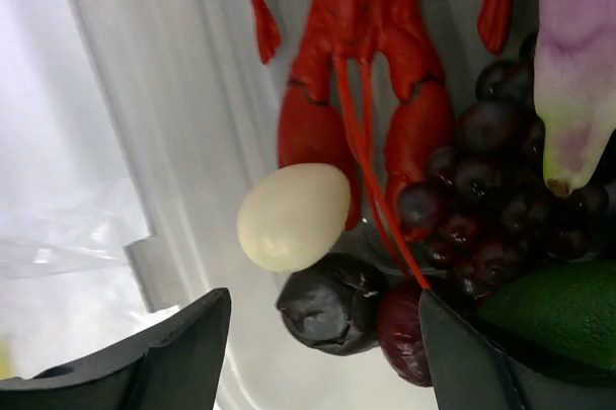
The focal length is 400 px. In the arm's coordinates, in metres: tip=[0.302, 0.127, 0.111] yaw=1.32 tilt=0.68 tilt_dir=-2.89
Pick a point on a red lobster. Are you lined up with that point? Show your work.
Red lobster: pixel (345, 29)
Spot straight below the gripper: (382, 239)
Gap right in the image ≈ -0.007 m
Gap up in the image ≈ 0.101 m
Image right, in the arm's axes = (cos(yaw), sin(yaw)) = (cos(1.32), sin(1.32)) = (0.248, 0.969)
Image up, in the arm's axes = (-sin(yaw), cos(yaw)) = (-0.969, 0.248)
Move = gap right * image right + gap up * image up = -0.007 * (0.248, 0.969) + 0.101 * (-0.969, 0.248) = (-0.100, 0.018) m
Target = tip + move = (0.302, 0.127) + (-0.100, 0.018) = (0.202, 0.145) m
Length of the move = sqrt((-0.100)^2 + 0.018^2) = 0.102 m
Lined up (within 0.02 m)? 0.102 >= 0.02, so no
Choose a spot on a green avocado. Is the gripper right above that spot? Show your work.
Green avocado: pixel (584, 311)
Spot straight below the gripper: (382, 239)
Gap right in the image ≈ 0.083 m
Gap up in the image ≈ 0.010 m, after correcting for the viewing angle (in raw pixels, the point is below the landing spot)
Image right, in the arm's axes = (cos(yaw), sin(yaw)) = (cos(1.32), sin(1.32)) = (0.248, 0.969)
Image up, in the arm's axes = (-sin(yaw), cos(yaw)) = (-0.969, 0.248)
Move = gap right * image right + gap up * image up = 0.083 * (0.248, 0.969) + 0.010 * (-0.969, 0.248) = (0.011, 0.083) m
Target = tip + move = (0.302, 0.127) + (0.011, 0.083) = (0.313, 0.210) m
Length of the move = sqrt(0.011^2 + 0.083^2) = 0.084 m
Lined up (within 0.02 m)? 0.084 >= 0.02, so no
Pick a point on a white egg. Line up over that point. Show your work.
White egg: pixel (294, 215)
Spot straight below the gripper: (382, 239)
Gap right in the image ≈ -0.027 m
Gap up in the image ≈ 0.024 m
Image right, in the arm's axes = (cos(yaw), sin(yaw)) = (cos(1.32), sin(1.32)) = (0.248, 0.969)
Image up, in the arm's axes = (-sin(yaw), cos(yaw)) = (-0.969, 0.248)
Move = gap right * image right + gap up * image up = -0.027 * (0.248, 0.969) + 0.024 * (-0.969, 0.248) = (-0.030, -0.020) m
Target = tip + move = (0.302, 0.127) + (-0.030, -0.020) = (0.272, 0.107) m
Length of the move = sqrt((-0.030)^2 + (-0.020)^2) = 0.036 m
Lined up to begin with (within 0.02 m)? 0.036 >= 0.02, so no
